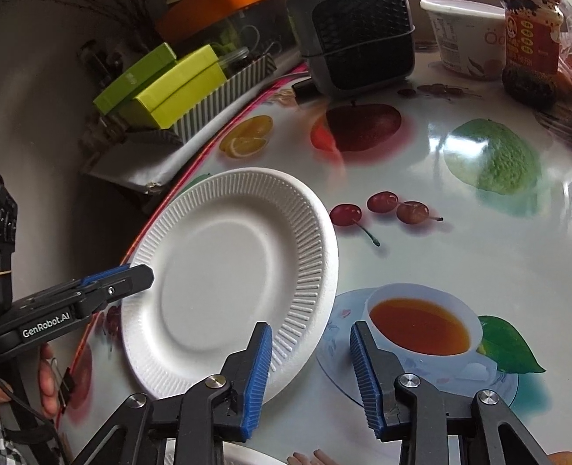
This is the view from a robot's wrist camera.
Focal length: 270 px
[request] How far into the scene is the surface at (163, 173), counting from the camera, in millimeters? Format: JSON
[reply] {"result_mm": 347}
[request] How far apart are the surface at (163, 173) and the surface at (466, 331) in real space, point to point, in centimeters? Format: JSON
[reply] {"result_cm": 38.1}
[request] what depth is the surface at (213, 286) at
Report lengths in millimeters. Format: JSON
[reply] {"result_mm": 171}
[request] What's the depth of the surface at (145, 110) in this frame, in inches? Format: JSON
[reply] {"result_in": 13.4}
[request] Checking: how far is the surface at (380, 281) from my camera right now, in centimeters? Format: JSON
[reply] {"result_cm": 13.3}
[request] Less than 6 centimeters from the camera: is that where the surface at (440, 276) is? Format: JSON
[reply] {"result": false}
